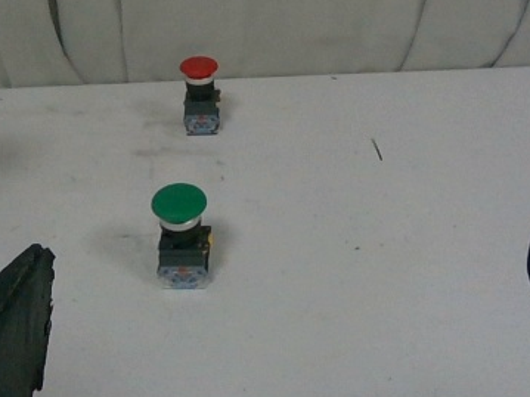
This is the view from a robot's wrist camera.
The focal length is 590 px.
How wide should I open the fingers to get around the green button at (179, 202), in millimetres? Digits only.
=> 36
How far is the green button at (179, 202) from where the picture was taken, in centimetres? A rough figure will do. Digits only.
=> 40
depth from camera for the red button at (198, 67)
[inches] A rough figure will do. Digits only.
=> 23
